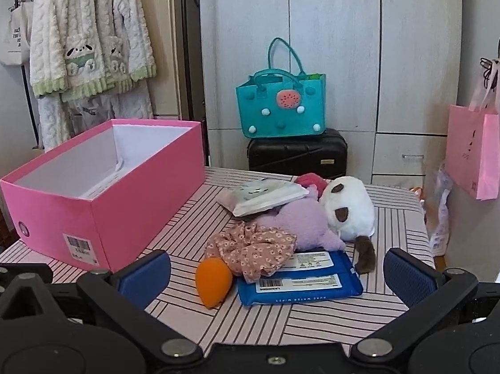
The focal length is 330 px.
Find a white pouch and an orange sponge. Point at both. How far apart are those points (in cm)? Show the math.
White pouch: pixel (266, 196), depth ~ 41.3 cm
Orange sponge: pixel (214, 281), depth ~ 31.9 cm
Difference in the image plane ~ 9.5 cm
Depth difference = 41.3 - 31.9 = 9.4 cm
Total distance = sqrt(difference in the image plane**2 + depth difference**2) = sqrt(9.5**2 + 9.4**2) = 13.4 cm
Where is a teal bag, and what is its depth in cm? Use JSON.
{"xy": [283, 108], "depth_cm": 110.1}
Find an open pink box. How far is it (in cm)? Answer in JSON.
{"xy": [112, 198], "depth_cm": 33.4}
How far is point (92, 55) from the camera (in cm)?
100.6
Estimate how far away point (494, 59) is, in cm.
83.2
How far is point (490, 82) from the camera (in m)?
0.833
